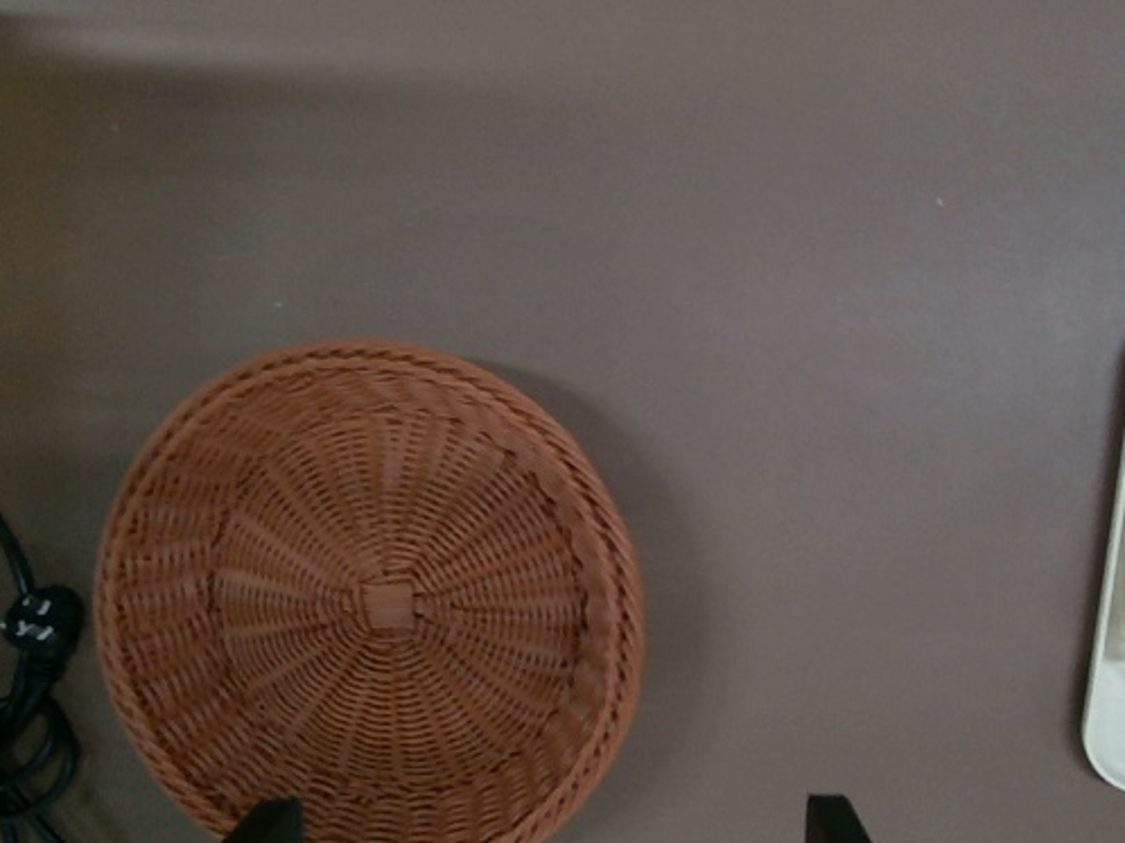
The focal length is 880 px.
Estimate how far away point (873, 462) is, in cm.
48.3
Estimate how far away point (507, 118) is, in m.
0.485
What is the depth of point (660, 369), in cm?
48.8
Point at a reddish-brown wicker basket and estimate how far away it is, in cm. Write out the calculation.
Location: (367, 595)
Edges: (120, 492), (623, 733)
Span in pixels = √((623 - 120)² + (733 - 492)²) = 558 px
True span ≈ 28.7 cm
Depth = focal length × true span / span in pixels = 880 × 28.7 / 558 = 45.3 cm
